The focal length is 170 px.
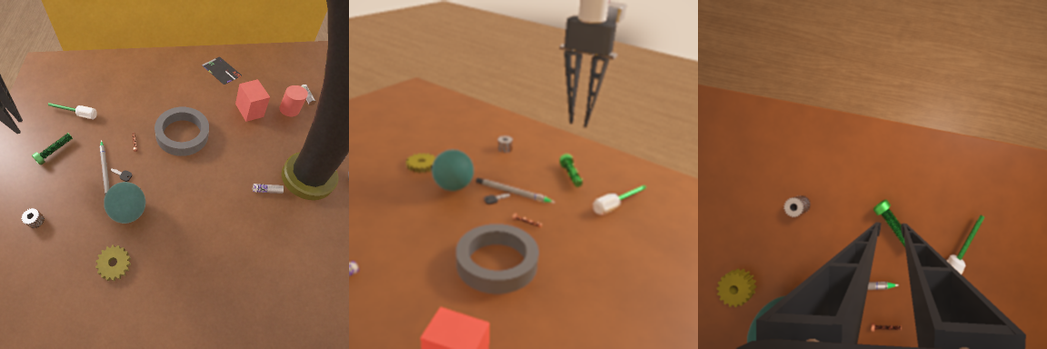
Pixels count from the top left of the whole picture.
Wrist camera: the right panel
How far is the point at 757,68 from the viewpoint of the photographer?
130.5cm

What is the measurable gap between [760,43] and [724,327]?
1656 mm

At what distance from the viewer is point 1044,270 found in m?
0.223

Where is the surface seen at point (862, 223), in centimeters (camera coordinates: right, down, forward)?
(-1.2, 7.6, 25.7)

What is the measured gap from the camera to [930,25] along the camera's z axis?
1.143 metres

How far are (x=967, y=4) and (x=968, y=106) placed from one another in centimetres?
70.8

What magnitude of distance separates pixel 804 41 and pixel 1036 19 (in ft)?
5.424

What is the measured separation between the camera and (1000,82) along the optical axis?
3.565 ft

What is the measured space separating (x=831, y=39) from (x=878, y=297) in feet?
5.061

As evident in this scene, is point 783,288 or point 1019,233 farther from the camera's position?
point 783,288

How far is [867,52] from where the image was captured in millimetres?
1202

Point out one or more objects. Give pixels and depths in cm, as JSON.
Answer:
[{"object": "gear", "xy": [802, 204], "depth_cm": 24.5}, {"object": "bolt", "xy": [890, 218], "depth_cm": 23.4}, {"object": "screwdriver", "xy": [957, 260], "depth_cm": 22.1}]

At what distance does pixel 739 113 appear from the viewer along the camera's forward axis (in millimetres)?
279

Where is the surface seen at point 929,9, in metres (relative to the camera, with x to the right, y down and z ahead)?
(0.419, -1.167, 1.143)

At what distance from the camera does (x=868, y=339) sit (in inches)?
10.16

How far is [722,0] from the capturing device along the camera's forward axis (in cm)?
133.0
